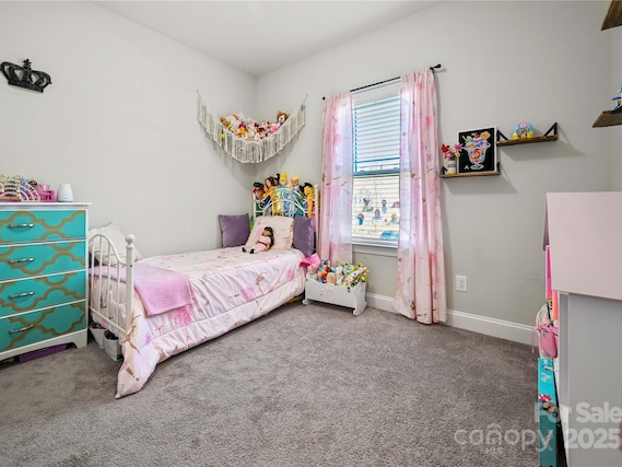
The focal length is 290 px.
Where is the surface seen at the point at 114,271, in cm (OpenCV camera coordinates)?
(-140, 27, 201)

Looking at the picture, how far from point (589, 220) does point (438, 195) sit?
174cm

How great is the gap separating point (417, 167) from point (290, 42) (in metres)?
1.90

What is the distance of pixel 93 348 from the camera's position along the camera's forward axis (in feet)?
6.59

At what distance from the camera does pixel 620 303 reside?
2.72 feet

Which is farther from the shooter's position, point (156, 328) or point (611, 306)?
point (156, 328)

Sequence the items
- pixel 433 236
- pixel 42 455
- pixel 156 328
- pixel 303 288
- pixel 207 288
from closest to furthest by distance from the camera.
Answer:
pixel 42 455
pixel 156 328
pixel 207 288
pixel 433 236
pixel 303 288

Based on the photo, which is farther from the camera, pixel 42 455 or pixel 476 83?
pixel 476 83

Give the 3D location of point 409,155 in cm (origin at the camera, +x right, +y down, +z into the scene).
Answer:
(86, -69, 265)

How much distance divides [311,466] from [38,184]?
8.56 feet

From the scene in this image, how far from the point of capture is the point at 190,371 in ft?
5.78

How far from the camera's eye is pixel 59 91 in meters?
2.22

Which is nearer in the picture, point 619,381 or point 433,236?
point 619,381

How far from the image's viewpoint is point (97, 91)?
7.95 feet

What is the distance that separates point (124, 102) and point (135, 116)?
14cm

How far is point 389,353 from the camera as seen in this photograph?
6.71ft

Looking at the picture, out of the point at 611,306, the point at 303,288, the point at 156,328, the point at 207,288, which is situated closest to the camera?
the point at 611,306

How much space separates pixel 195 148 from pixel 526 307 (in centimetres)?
338

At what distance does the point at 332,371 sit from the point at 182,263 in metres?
1.55

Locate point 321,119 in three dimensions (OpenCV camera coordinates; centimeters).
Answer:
(11, -127, 329)

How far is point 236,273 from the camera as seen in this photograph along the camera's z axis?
2.35m

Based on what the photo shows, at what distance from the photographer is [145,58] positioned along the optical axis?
2.74 meters

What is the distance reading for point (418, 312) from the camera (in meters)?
2.59
